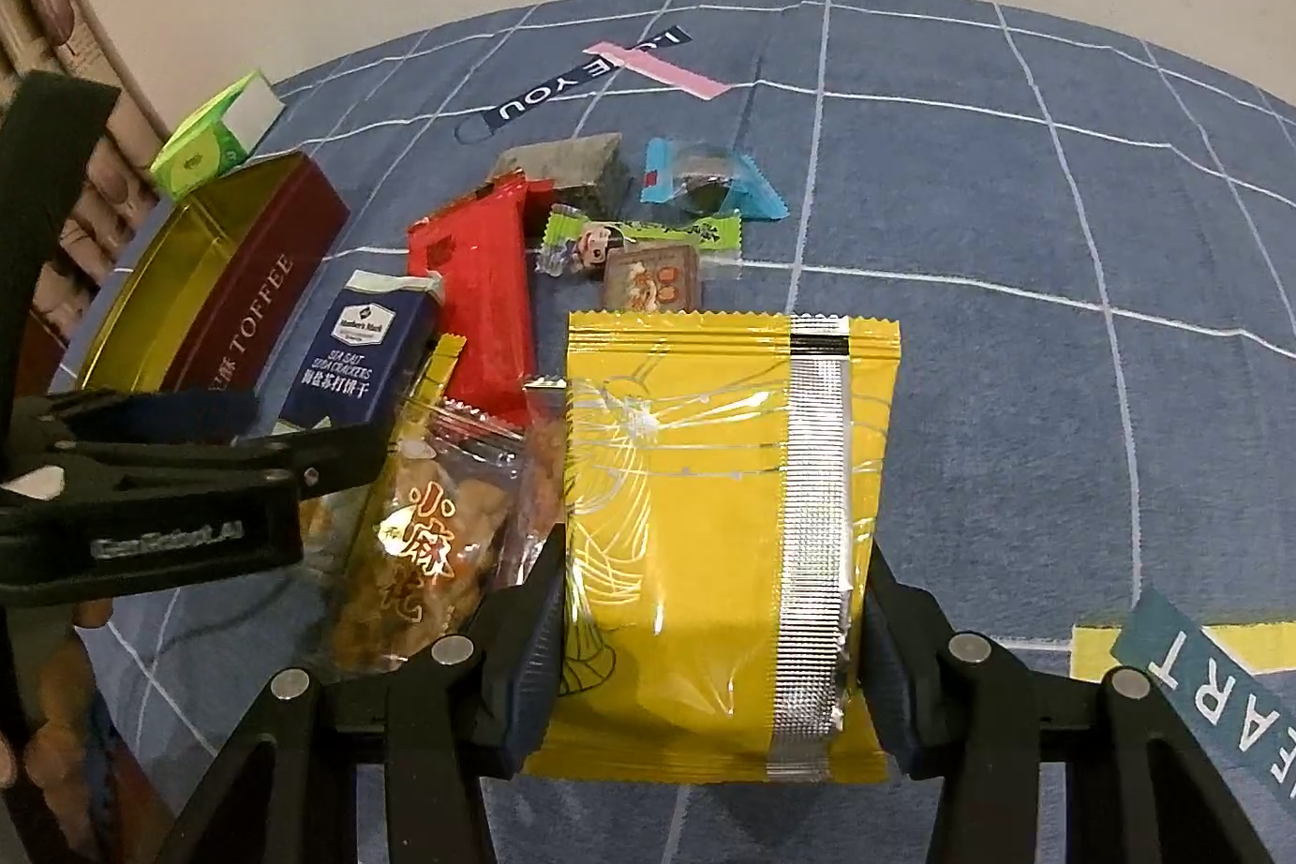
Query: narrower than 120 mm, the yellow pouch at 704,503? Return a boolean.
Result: true
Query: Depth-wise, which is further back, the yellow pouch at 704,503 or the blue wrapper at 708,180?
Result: the blue wrapper
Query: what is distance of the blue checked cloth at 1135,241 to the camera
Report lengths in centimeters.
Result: 20.1 cm
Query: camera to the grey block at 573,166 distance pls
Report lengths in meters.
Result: 0.223 m
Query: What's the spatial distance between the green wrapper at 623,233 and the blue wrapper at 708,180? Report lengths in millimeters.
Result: 39 mm
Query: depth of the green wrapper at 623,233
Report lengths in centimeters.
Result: 21.1 cm
